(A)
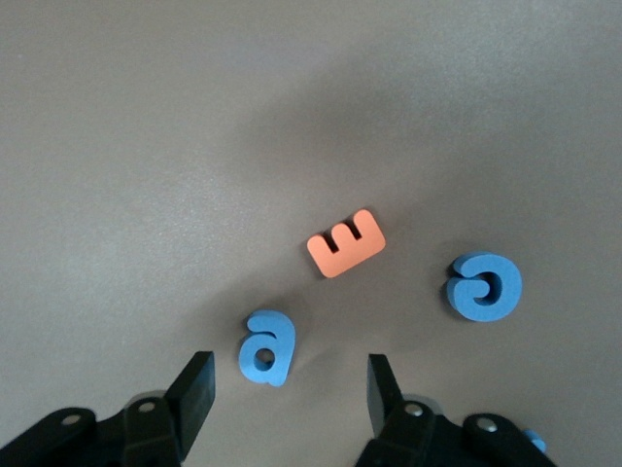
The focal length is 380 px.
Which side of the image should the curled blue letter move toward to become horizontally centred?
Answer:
Left
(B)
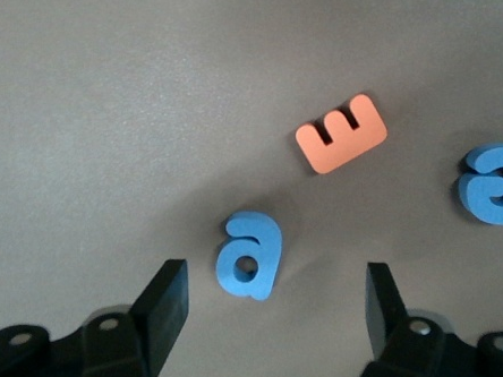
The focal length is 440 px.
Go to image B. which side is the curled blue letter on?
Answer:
Right
